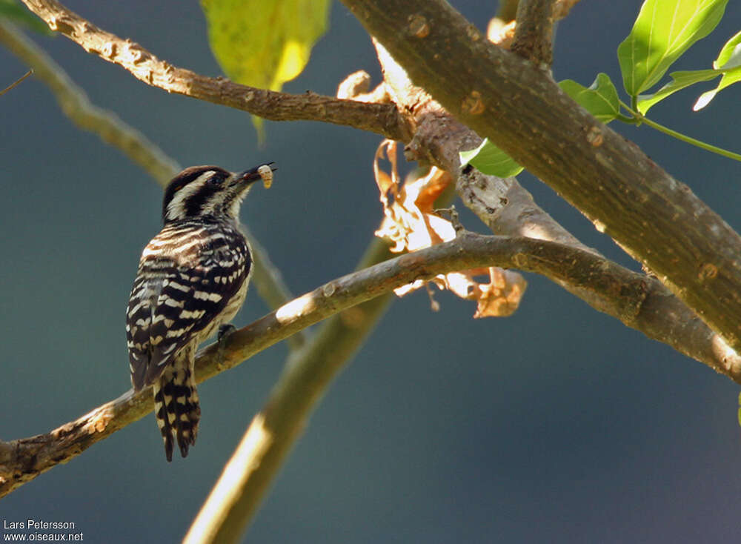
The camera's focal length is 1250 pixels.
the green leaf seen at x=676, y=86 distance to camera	49.3 centimetres
